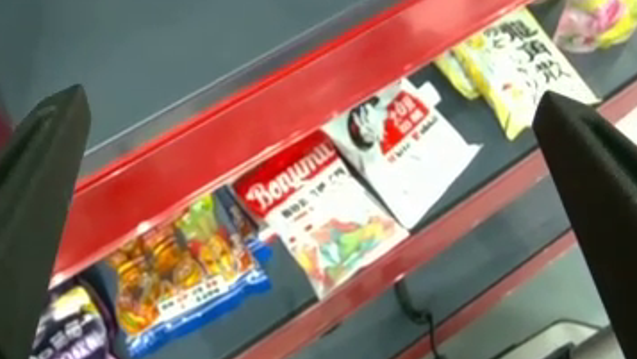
<question>how far away is point column 243, row 218 from the camera in this shot
(in inches) Tell me briefly.</question>
<answer>About 25.7 inches.</answer>
<question>Which is farther away in this picture, the red lip at pixel column 418, row 29 or point column 134, row 274? Answer in a sentence.</question>
<answer>That would be point column 134, row 274.</answer>
<question>Point column 120, row 161 and point column 95, row 300: how much farther off is the second one? (in inches) Tell me briefly.</question>
<answer>Something like 14.1 inches.</answer>
<question>Based on this photo, what's the distance between the red lip at pixel column 418, row 29 and point column 134, row 274? (in inches) Answer in a sentence.</question>
<answer>I'd say 16.8 inches.</answer>
